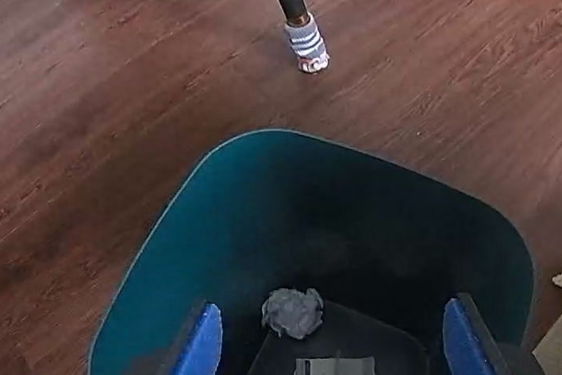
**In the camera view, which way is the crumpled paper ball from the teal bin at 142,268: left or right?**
right

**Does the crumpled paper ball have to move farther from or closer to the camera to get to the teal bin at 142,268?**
closer

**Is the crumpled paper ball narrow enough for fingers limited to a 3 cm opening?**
no

